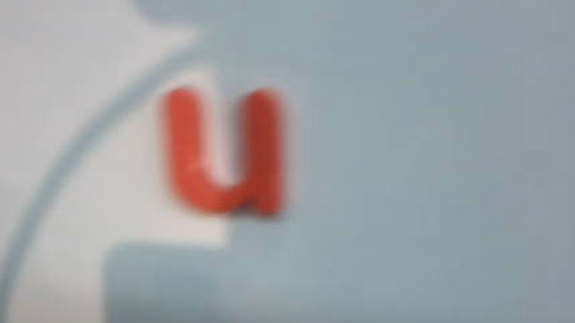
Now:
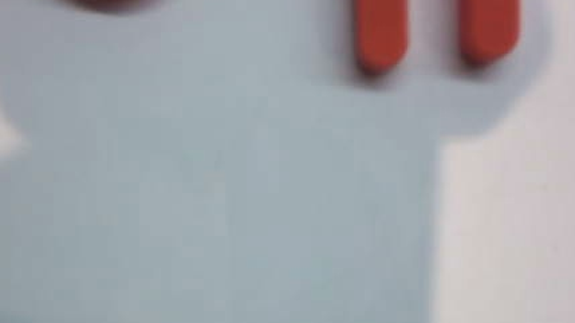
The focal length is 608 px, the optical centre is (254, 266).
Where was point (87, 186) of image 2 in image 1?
out of view
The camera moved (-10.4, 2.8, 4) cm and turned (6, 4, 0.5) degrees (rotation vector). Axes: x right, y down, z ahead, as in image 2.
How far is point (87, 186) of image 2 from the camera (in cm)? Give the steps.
Same point in image 1: out of view, so can't triangulate
Depth ≈ 9.1 cm
